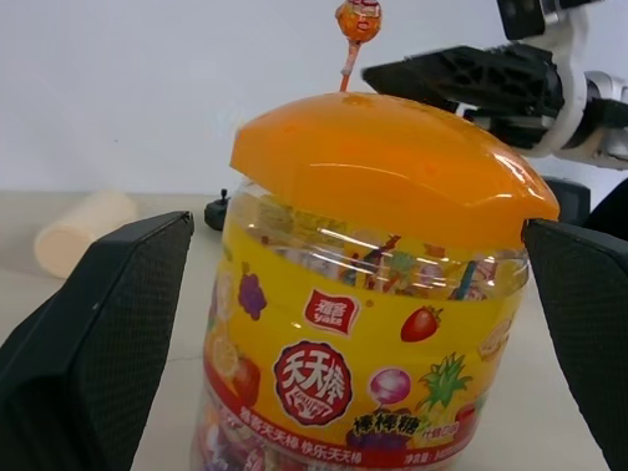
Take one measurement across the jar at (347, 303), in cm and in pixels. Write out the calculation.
Real size ≈ 11.0 cm
Edge pixels: (215, 284), (509, 327)
Size in the image = √((509 - 215)² + (327 - 284)²) = 297 px
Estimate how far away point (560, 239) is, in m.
0.092
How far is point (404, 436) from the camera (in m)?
0.168
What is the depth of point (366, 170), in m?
0.149
